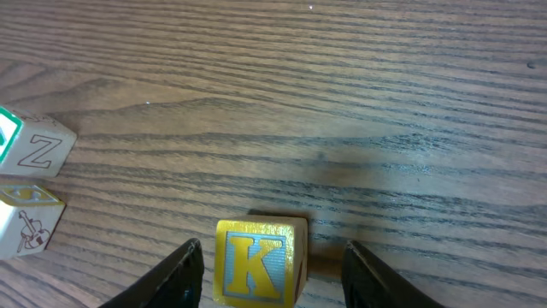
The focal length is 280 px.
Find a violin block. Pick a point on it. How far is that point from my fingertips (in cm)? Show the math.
Where the fingertips would meet: at (270, 254), depth ≈ 9.5 cm
Violin block: at (31, 208), depth ≈ 14.4 cm
Forward = object depth − fingertip depth = 14.4 − 9.5 = 4.9 cm
Right of the fingertips ≈ -12.5 cm
Down from the fingertips ≈ -0.6 cm
Straight-line distance = √(forward² + right² + down²) = √(4.9² + (-12.5)² + (-0.6)²) = 13.4 cm
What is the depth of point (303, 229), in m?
0.113
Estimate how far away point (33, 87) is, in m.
0.187
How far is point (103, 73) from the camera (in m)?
0.171
